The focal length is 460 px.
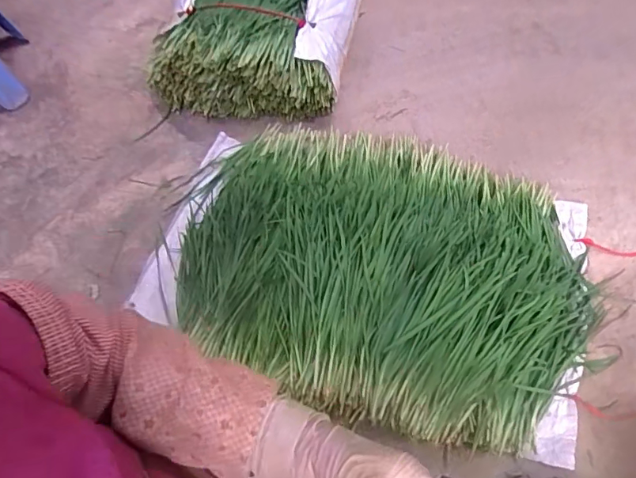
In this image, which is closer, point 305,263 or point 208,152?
point 305,263

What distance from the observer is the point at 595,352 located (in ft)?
2.752

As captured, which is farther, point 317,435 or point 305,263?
point 305,263

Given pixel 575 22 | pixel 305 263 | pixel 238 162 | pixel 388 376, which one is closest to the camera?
pixel 388 376

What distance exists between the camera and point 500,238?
2.768 feet

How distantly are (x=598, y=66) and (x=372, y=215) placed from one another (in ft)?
3.038

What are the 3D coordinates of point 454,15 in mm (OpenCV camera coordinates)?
(438, -716, 1421)

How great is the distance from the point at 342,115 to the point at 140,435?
1.021 m

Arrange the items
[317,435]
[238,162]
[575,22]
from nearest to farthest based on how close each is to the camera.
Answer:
1. [317,435]
2. [238,162]
3. [575,22]

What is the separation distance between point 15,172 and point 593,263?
133.8cm

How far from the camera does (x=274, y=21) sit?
43.84 inches

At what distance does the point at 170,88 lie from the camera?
1165 millimetres

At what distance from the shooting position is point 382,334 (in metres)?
0.728

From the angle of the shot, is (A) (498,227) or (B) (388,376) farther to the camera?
(A) (498,227)

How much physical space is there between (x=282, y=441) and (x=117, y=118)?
113.0cm

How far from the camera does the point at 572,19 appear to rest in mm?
1356

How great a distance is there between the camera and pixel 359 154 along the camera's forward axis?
95.6 cm

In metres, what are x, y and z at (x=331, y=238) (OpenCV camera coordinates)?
(0.027, -0.001, 0.824)

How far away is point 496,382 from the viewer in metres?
0.733

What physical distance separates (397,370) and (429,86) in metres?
0.854

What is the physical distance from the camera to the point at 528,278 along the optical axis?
2.623ft

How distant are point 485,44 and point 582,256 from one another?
2.477ft

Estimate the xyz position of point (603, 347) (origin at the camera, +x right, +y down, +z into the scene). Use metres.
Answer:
(0.554, 0.210, 0.844)
